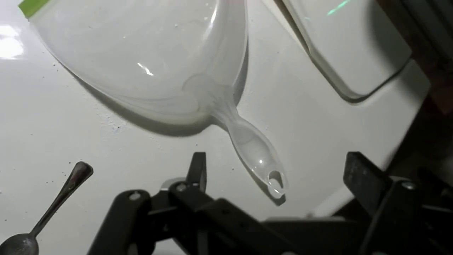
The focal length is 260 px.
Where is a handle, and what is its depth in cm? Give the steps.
Position in the image: (255, 149)
Endpoints: (221, 104), (286, 191)
Span in pixels = sqrt((286 - 221)^2 + (191 - 104)^2) = 109 px
Actual span ≈ 12.9 cm
Distance from the camera = focal length * actual span / span in pixels = 260 * 12.9 / 109 = 30.8 cm
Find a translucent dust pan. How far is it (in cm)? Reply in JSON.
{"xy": [156, 50], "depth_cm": 21.9}
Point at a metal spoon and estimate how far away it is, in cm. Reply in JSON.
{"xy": [19, 244], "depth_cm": 31.5}
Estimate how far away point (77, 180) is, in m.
0.305
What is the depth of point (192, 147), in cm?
29.9
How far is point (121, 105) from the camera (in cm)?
28.7
